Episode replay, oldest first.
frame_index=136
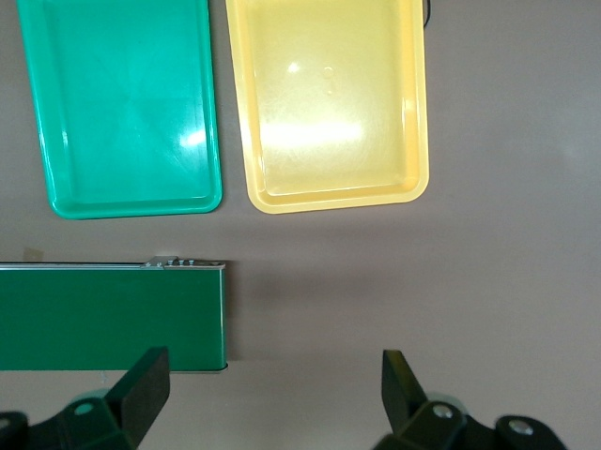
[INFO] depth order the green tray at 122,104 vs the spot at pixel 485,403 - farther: the spot at pixel 485,403
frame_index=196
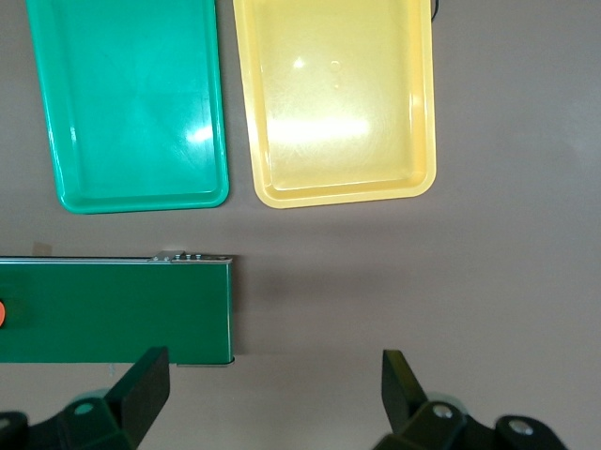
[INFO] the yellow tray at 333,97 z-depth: 53.2 cm
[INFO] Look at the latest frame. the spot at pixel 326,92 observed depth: 53.1 cm
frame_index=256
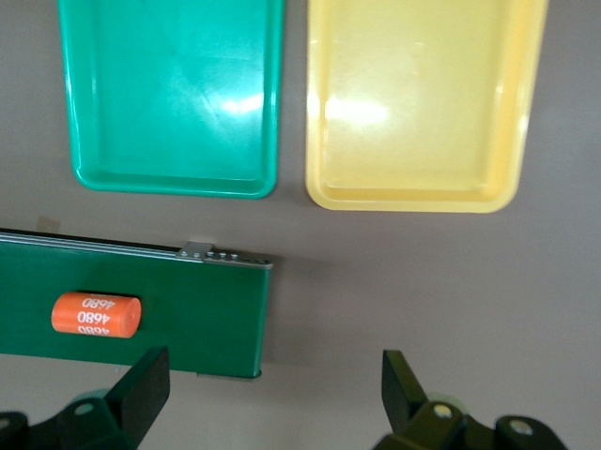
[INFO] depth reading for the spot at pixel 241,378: 46.7 cm
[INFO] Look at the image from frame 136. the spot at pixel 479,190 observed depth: 55.8 cm
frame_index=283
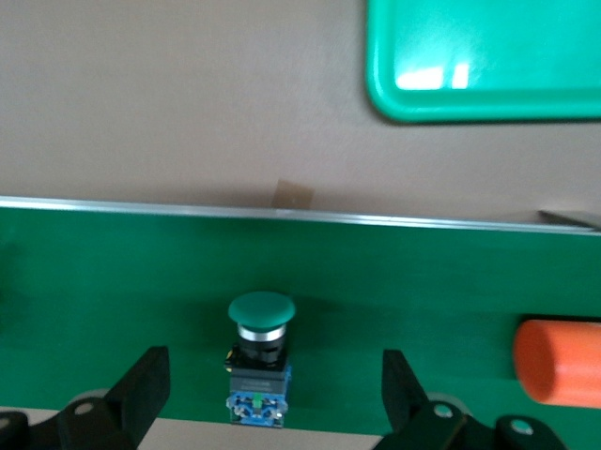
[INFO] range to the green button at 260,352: 21.0 cm
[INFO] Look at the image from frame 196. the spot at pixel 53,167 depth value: 52.4 cm
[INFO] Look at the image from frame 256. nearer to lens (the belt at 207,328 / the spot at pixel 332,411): the belt at 207,328
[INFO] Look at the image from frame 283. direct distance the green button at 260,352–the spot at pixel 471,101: 21.5 cm
